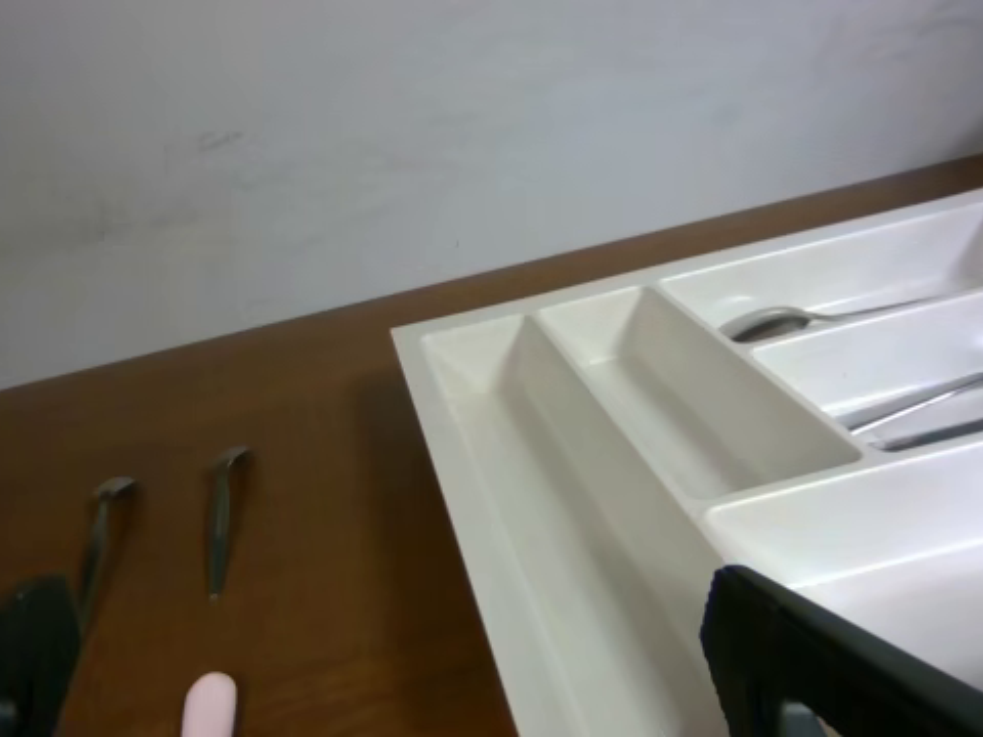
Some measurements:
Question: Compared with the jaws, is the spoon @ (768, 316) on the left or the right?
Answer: I'd say right.

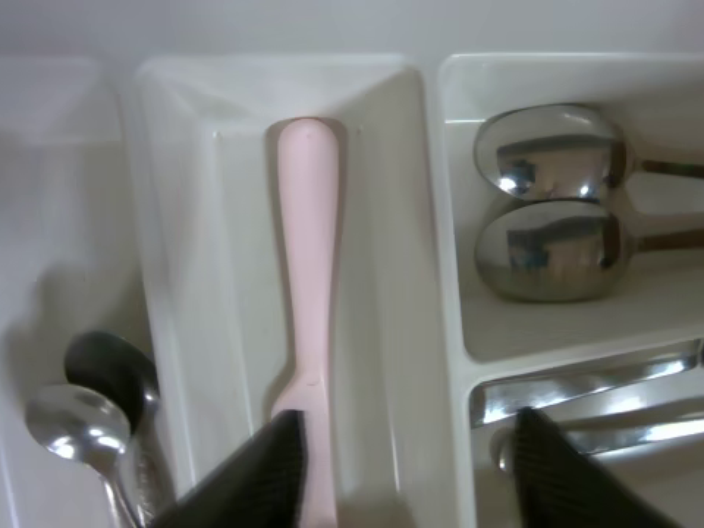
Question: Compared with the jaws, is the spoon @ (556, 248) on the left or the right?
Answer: I'd say right.

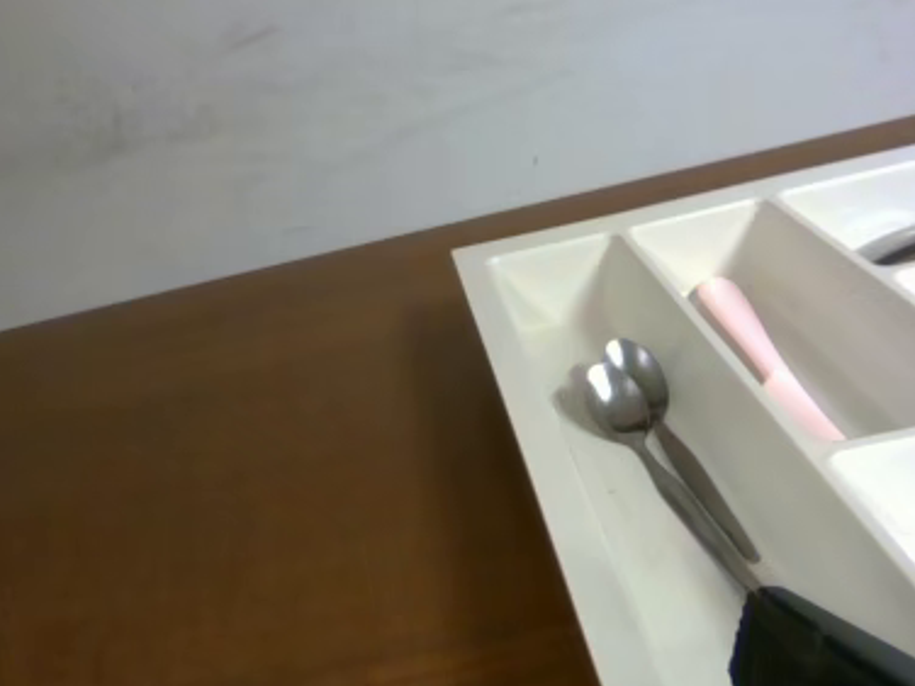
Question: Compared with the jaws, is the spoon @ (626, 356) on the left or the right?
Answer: I'd say right.

